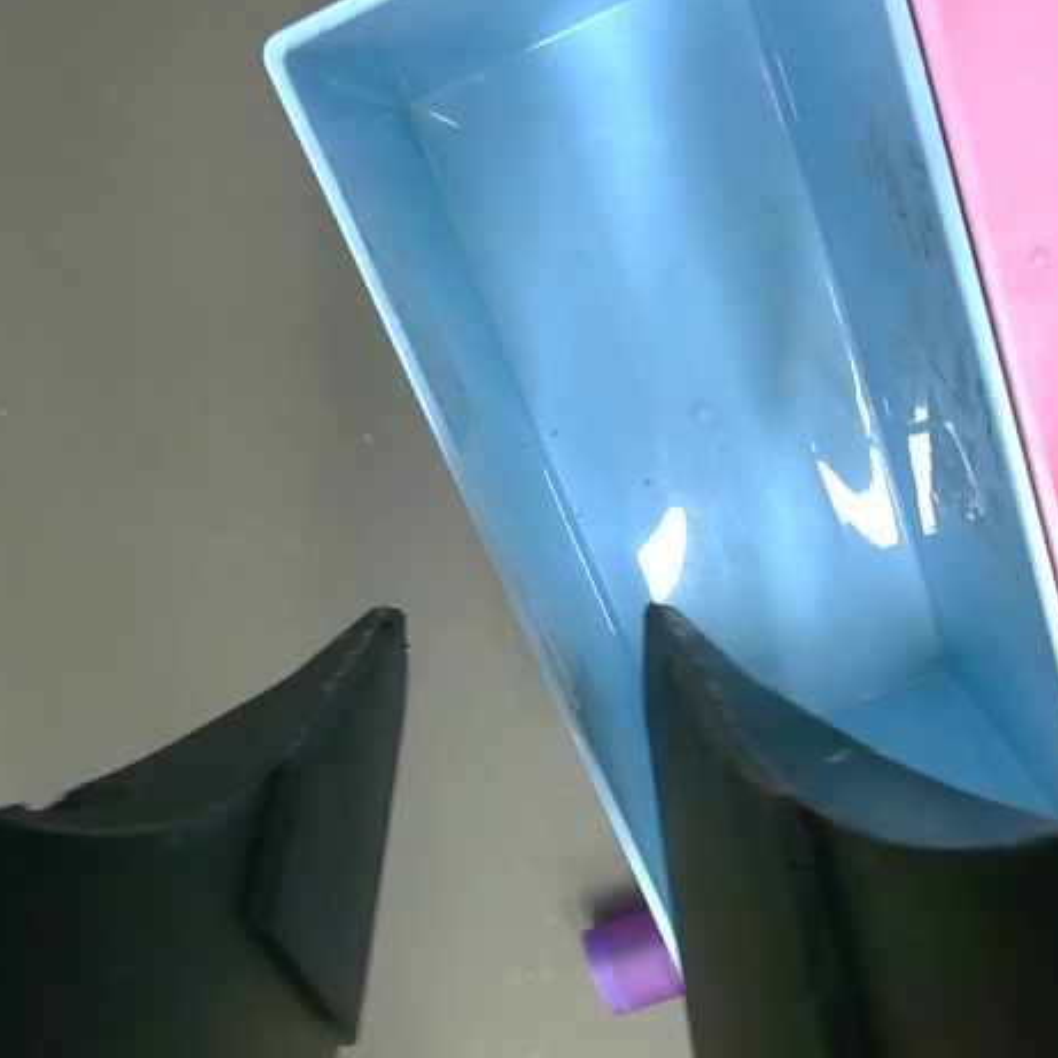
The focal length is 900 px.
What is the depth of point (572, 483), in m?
0.196
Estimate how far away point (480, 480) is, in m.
0.132
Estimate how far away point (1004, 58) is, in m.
0.166
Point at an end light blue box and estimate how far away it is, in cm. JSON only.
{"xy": [643, 196], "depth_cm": 17.6}
